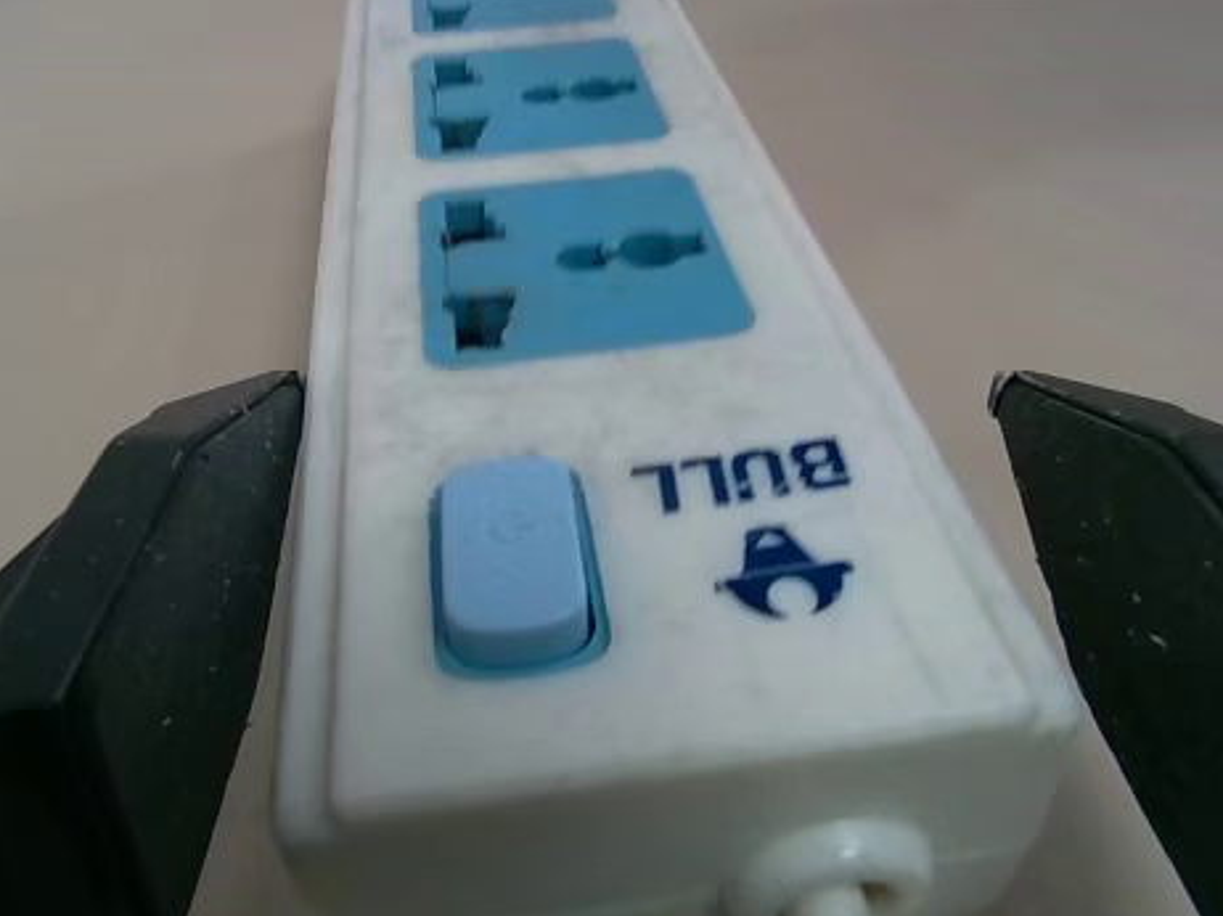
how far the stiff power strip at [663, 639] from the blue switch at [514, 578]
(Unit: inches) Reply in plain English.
As the crow flies, the stiff power strip at [663, 639] to the blue switch at [514, 578] is 0.5 inches.

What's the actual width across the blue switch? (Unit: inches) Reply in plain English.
The blue switch measures 0.5 inches across.

